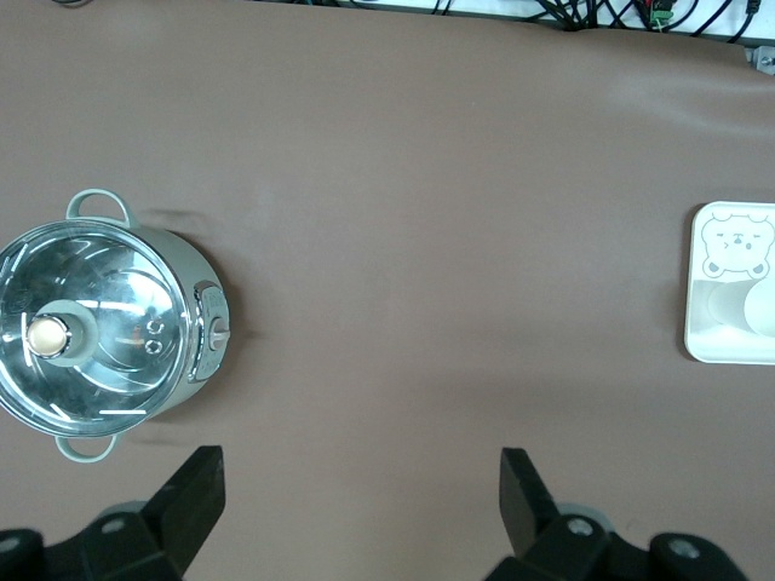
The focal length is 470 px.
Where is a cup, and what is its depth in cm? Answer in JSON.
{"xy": [744, 305], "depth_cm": 56.6}
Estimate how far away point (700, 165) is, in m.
0.64
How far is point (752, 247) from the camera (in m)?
0.64
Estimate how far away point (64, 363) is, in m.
0.47
